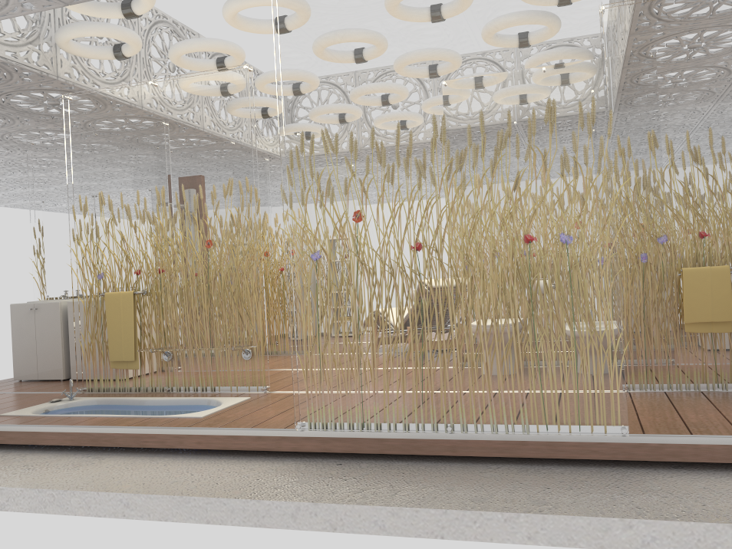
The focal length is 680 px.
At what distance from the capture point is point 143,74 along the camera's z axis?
7310mm

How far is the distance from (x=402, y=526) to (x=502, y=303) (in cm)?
123

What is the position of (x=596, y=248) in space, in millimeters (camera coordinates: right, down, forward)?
(1156, -133, 3411)

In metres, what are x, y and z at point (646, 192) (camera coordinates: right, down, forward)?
(1.85, -0.54, 4.49)

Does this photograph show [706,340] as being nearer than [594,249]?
No

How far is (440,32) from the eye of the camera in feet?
11.9

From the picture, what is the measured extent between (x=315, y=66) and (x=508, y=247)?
150 centimetres

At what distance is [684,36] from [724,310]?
179 cm

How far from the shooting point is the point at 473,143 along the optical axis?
3.59m

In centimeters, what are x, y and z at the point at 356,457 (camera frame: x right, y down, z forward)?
(-6, 105, 392)

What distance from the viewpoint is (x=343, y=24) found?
12.5ft

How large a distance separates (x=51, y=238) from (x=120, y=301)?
7.88 feet

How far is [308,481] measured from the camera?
138 inches

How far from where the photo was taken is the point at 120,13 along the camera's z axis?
5.25 m

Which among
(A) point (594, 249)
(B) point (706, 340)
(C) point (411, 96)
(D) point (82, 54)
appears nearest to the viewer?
(A) point (594, 249)

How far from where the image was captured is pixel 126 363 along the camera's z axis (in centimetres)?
569

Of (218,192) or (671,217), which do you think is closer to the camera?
(671,217)

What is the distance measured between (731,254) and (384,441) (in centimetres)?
253

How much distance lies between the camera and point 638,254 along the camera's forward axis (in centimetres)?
451

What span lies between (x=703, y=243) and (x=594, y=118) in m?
1.55

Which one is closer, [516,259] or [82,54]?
[516,259]

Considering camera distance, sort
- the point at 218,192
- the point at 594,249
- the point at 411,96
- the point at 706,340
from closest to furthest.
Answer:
the point at 594,249, the point at 411,96, the point at 706,340, the point at 218,192

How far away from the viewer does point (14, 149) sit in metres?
8.89
